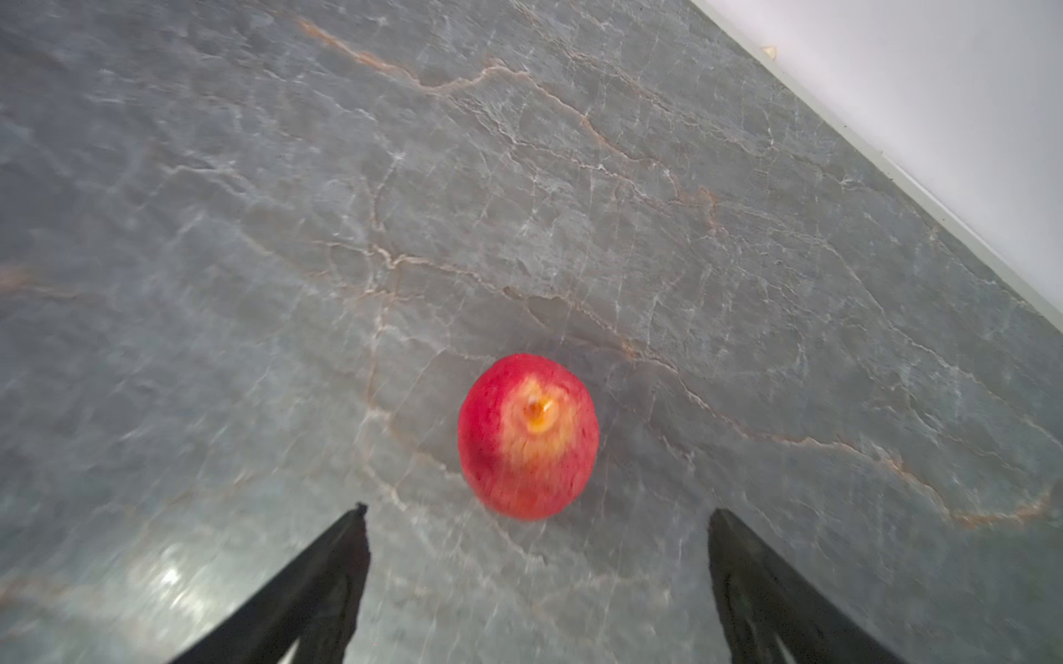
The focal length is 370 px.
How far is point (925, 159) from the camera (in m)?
0.25
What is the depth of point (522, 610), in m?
0.16
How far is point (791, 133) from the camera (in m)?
0.24
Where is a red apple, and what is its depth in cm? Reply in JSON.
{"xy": [529, 436], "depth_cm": 12.4}
